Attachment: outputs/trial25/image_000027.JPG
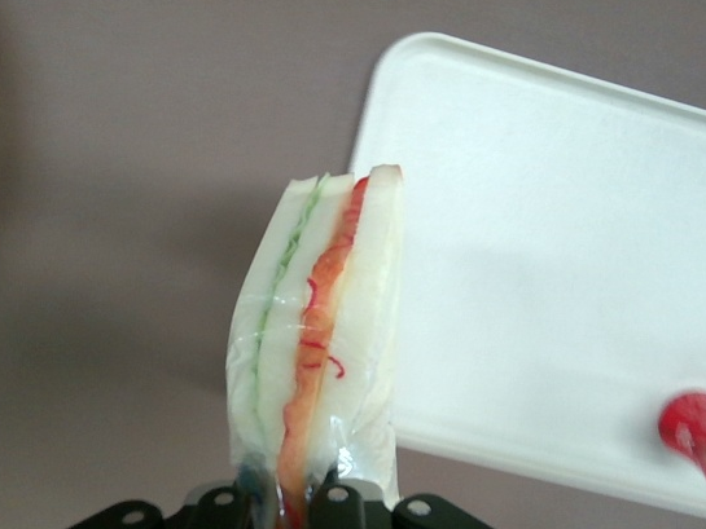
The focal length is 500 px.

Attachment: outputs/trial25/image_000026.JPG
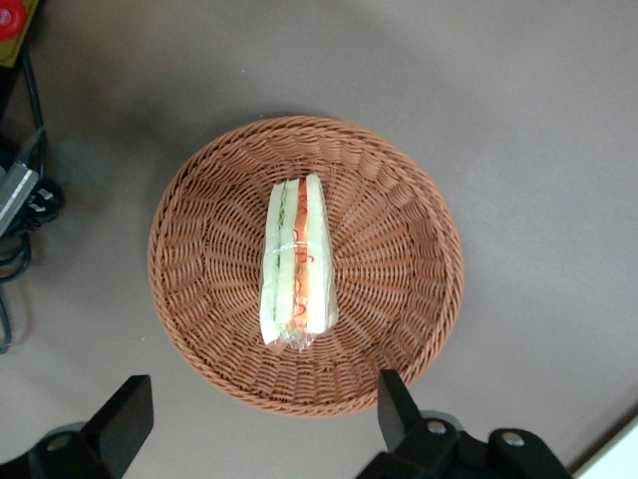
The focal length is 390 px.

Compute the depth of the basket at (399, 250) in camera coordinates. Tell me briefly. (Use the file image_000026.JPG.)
Looks like 38 centimeters.
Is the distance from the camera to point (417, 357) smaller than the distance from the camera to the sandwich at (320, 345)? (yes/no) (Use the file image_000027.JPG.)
no
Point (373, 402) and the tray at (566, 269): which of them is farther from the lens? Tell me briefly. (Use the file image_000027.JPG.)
The tray at (566, 269) is more distant.
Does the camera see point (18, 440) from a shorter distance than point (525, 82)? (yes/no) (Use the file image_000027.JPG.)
no
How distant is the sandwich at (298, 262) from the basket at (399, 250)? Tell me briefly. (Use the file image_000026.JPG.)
I'd say 12 centimeters.
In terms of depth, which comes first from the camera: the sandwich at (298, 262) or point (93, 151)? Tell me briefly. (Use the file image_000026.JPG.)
It's the sandwich at (298, 262).
